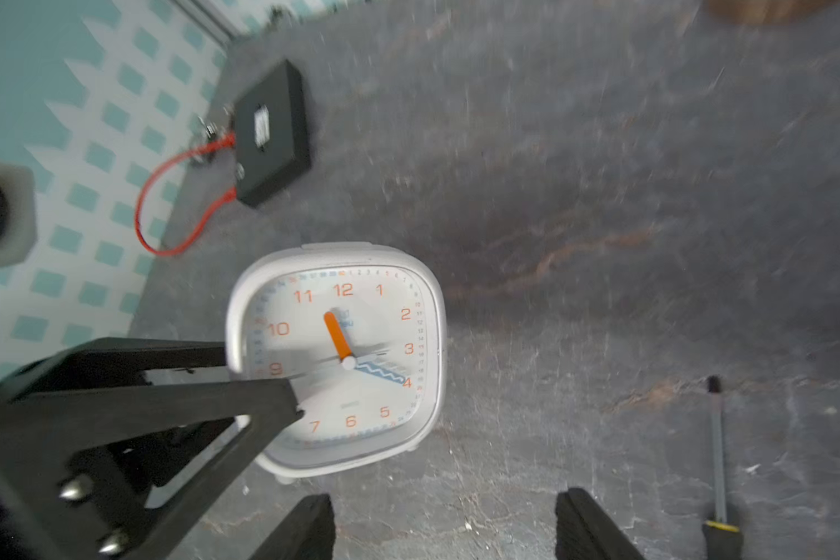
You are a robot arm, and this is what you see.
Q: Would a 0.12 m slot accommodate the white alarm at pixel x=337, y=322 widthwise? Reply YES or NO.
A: YES
